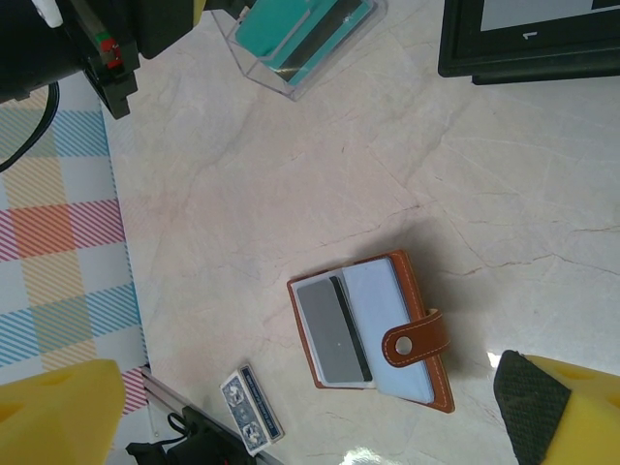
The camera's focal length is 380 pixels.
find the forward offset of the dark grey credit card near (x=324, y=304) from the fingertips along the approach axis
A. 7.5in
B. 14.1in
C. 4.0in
A
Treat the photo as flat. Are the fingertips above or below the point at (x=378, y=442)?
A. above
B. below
A
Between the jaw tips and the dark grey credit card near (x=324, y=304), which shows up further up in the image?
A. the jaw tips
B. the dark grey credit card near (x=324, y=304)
B
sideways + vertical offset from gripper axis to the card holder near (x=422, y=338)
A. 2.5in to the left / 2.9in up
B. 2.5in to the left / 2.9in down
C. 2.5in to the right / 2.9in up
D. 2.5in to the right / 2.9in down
D
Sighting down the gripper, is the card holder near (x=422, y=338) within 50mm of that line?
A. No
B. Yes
A
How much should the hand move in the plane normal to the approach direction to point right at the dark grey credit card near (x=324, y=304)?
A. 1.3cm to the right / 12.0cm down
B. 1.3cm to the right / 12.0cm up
A
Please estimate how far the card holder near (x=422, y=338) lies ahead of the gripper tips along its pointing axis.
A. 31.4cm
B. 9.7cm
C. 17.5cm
B
